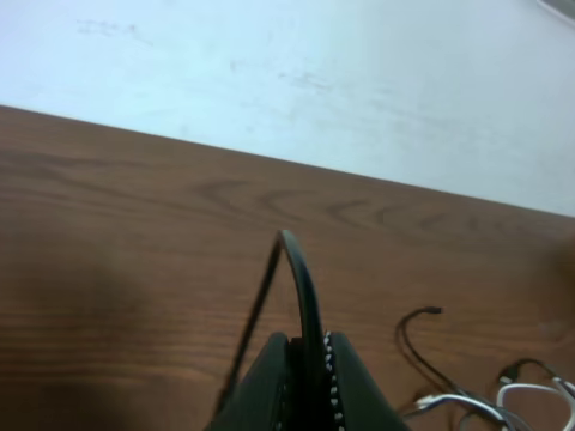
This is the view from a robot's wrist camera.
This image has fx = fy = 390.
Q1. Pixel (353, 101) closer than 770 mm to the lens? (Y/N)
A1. Y.

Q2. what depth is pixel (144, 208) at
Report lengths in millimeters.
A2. About 480 mm.

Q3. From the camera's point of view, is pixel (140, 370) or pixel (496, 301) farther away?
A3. Pixel (496, 301).

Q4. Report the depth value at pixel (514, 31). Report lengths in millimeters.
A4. About 571 mm.

